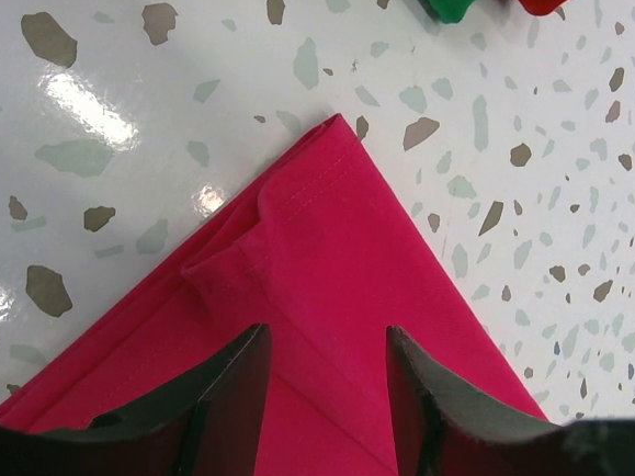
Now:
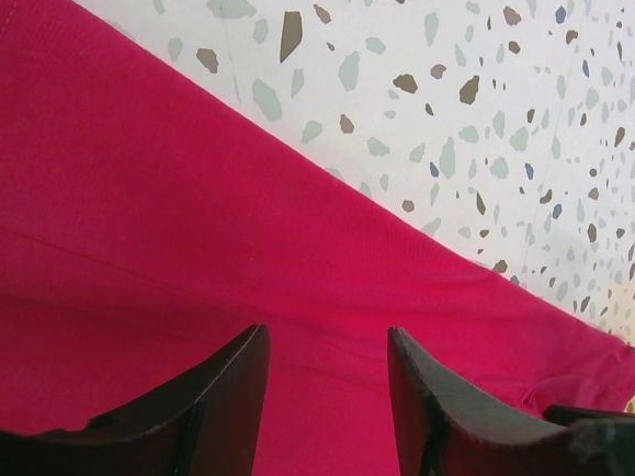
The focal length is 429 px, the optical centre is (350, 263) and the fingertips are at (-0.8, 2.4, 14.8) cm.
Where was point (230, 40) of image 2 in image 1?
[453, 211]
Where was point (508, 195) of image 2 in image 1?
[608, 388]
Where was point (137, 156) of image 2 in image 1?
[365, 279]
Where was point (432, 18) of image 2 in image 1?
[591, 228]
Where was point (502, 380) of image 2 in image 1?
out of view
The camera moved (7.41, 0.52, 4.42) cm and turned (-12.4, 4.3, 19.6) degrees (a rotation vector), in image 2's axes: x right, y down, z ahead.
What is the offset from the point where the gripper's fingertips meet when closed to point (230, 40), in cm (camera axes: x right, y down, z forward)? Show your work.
Same point in image 1: (453, 211)
Lens distortion: small
Corrected for the turn = (453, 211) rotated by (12.4, -4.3, -19.6) degrees = (384, 88)
Disparity in x = 384 - 230 = 154 px
Pixels from centre = 384 - 350 = 34 px
Depth = (focal length · move right - pixels from centre · move ahead) / disparity = (429 · 7.41 - 34 · 4.42) / 154 = (3178.89 - 150.28) / 154 = 3028.61 / 154 = 19.7 cm
Right of the camera ≈ -5.6 cm
Down from the camera ≈ -10.4 cm
From the fingertips = (right, down, depth) - fingertips = (-5.6, -10.4, 19.7) - (-0.8, 2.4, 14.8) = (-4.8, -12.8, 4.9) cm
Between the fingers? no
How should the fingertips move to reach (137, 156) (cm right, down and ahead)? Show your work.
Same point in image 1: (365, 279)
Lens distortion: small
Corrected for the turn = (365, 279) rotated by (12.4, -4.3, -19.6) degrees = (322, 187)
Disparity in x = 322 - 137 = 185 px
Pixels from centre = 322 - 350 = -28 px
Depth = (focal length · move right - pixels from centre · move ahead) / disparity = (429 · 7.41 - (-28) · 4.42) / 185 = (3178.89 - (-123.76)) / 185 = 3302.65 / 185 = 17.9 cm
Right of the camera = (x - centre x) · depth / focal length = (137 - 350) · 17.9 / 429 = -8.9 cm
Down from the camera = (y - centre y) · depth / focal length = (156 - 263) · 17.9 / 429 = -4.5 cm
From the fingertips = (right, down, depth) - fingertips = (-8.9, -4.5, 17.9) - (-0.8, 2.4, 14.8) = (-8.1, -6.9, 3.1) cm
Between the fingers? no
